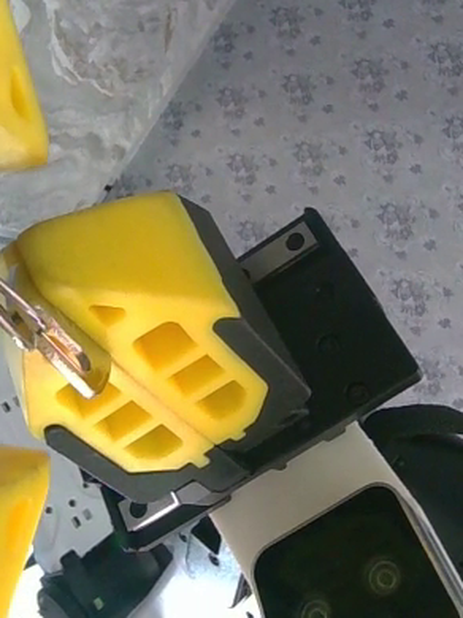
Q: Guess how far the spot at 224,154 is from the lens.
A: ~78.1 cm
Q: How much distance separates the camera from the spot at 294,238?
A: ~18.7 cm
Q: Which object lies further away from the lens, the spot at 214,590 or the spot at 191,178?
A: the spot at 191,178
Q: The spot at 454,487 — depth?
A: ~20.9 cm
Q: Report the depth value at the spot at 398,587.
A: ~14.0 cm
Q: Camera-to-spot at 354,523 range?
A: ~15.4 cm
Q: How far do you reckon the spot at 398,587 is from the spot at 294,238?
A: ~9.8 cm
